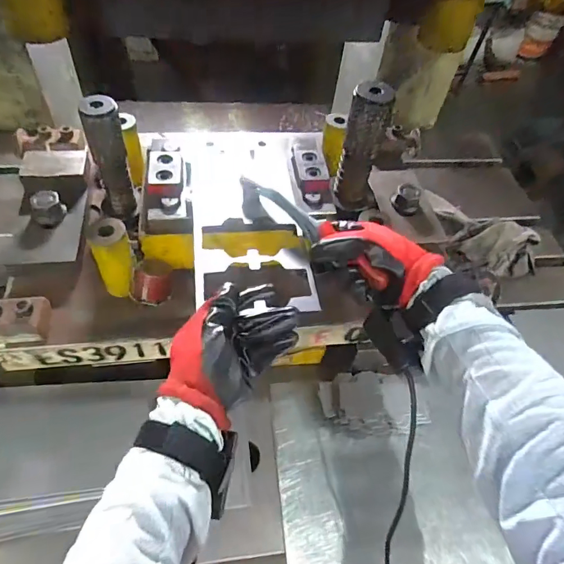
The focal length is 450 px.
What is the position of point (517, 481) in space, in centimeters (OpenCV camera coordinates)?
(16.6, 14.1, 31.4)

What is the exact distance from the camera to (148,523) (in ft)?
0.967

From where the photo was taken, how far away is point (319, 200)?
1.789 feet

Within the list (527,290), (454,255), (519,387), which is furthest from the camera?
(527,290)

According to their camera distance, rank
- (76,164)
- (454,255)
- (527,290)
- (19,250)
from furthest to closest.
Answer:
(527,290)
(454,255)
(76,164)
(19,250)

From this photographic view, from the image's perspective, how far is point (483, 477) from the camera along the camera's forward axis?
0.336 metres

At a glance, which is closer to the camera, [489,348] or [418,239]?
[489,348]

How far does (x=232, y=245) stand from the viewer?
0.557m

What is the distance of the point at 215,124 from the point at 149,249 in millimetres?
880

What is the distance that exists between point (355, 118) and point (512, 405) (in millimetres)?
344

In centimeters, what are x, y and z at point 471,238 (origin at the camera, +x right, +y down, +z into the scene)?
(32.7, -7.5, 77.1)

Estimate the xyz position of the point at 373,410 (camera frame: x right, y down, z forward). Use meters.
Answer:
(0.121, 0.171, 0.591)

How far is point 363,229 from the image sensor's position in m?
0.466

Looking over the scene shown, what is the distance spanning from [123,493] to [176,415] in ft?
0.200

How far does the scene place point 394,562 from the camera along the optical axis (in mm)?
514

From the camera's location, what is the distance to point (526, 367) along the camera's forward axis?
33.7cm

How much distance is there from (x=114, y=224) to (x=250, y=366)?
0.713ft

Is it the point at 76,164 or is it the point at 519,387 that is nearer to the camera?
the point at 519,387

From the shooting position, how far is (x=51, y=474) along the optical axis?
0.483m

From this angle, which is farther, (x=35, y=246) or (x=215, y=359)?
(x=35, y=246)

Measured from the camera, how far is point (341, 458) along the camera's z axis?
0.576 meters

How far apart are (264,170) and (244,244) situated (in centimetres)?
10.2

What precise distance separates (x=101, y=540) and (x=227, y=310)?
0.195 metres
